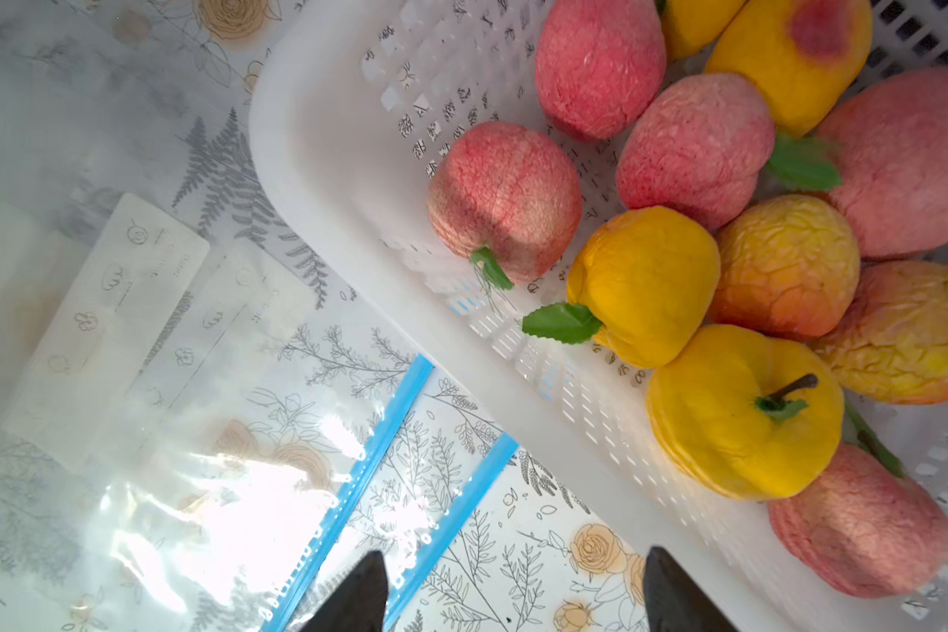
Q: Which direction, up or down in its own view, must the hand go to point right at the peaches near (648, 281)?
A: up
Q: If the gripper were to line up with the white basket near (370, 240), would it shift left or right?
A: left
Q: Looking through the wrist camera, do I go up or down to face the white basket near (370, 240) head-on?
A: up
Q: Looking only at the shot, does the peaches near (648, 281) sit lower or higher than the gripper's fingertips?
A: higher
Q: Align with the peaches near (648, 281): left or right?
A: right
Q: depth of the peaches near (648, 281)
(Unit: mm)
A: 151 mm
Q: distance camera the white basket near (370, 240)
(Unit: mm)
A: 122 mm
